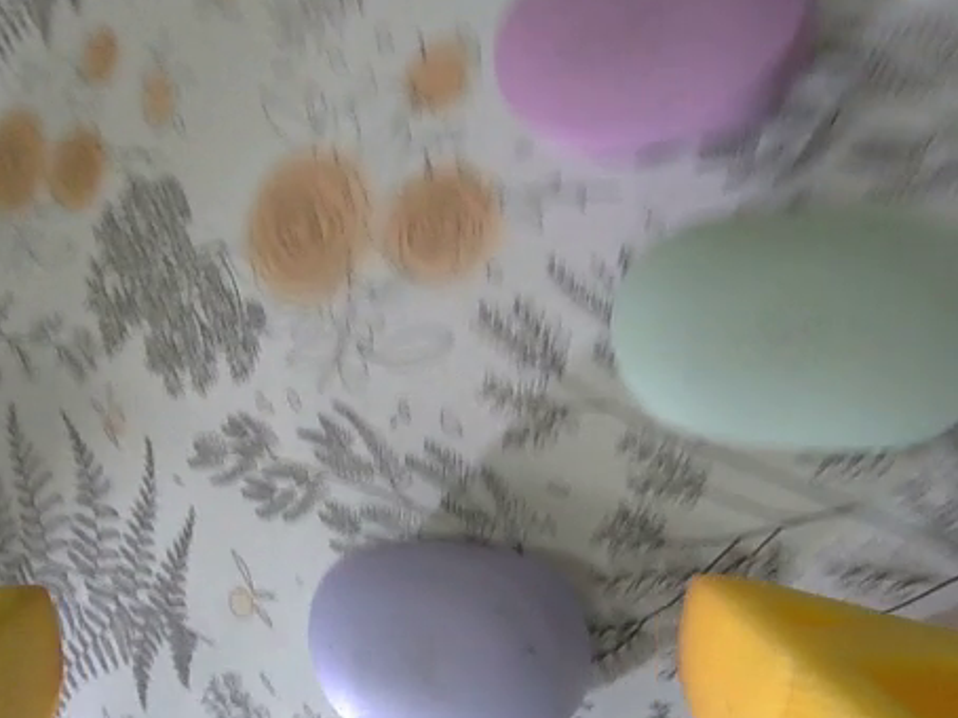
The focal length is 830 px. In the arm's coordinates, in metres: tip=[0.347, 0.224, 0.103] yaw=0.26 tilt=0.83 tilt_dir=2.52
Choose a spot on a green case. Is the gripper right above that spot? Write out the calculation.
Green case: at (807, 328)
Going straight down, the gripper lands at: (630, 539)
Offset right in the image ~ 0.039 m
Offset up in the image ~ 0.037 m
Image right, in the arm's axes = (cos(yaw), sin(yaw)) = (cos(0.26), sin(0.26)) = (0.966, 0.257)
Image up, in the arm's axes = (-sin(yaw), cos(yaw)) = (-0.257, 0.966)
Move = offset right * image right + offset up * image up = 0.039 * (0.966, 0.257) + 0.037 * (-0.257, 0.966) = (0.028, 0.046) m
Target = tip + move = (0.347, 0.224) + (0.028, 0.046) = (0.375, 0.270) m
Distance to move = sqrt(0.028**2 + 0.046**2) = 0.054 m
Lined up (within 0.02 m)? 0.054 >= 0.02, so no
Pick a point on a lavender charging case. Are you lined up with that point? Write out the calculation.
Lavender charging case: at (454, 649)
Going straight down, the gripper lands at: (630, 539)
Offset right in the image ~ -0.027 m
Offset up in the image ~ -0.020 m
Image right, in the arm's axes = (cos(yaw), sin(yaw)) = (cos(0.26), sin(0.26)) = (0.966, 0.257)
Image up, in the arm's axes = (-sin(yaw), cos(yaw)) = (-0.257, 0.966)
Move = offset right * image right + offset up * image up = -0.027 * (0.966, 0.257) + (-0.020) * (-0.257, 0.966) = (-0.021, -0.026) m
Target = tip + move = (0.347, 0.224) + (-0.021, -0.026) = (0.326, 0.198) m
Distance to move = sqrt((-0.021)**2 + (-0.026)**2) = 0.033 m
Lined up (within 0.02 m)? 0.033 >= 0.02, so no
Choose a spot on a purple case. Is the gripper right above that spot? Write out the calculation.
Purple case: at (657, 32)
Going straight down, the gripper lands at: (630, 539)
Offset right in the image ~ 0.021 m
Offset up in the image ~ 0.094 m
Image right, in the arm's axes = (cos(yaw), sin(yaw)) = (cos(0.26), sin(0.26)) = (0.966, 0.257)
Image up, in the arm's axes = (-sin(yaw), cos(yaw)) = (-0.257, 0.966)
Move = offset right * image right + offset up * image up = 0.021 * (0.966, 0.257) + 0.094 * (-0.257, 0.966) = (-0.004, 0.096) m
Target = tip + move = (0.347, 0.224) + (-0.004, 0.096) = (0.343, 0.320) m
Distance to move = sqrt((-0.004)**2 + 0.096**2) = 0.096 m
Lined up (within 0.02 m)? 0.096 >= 0.02, so no
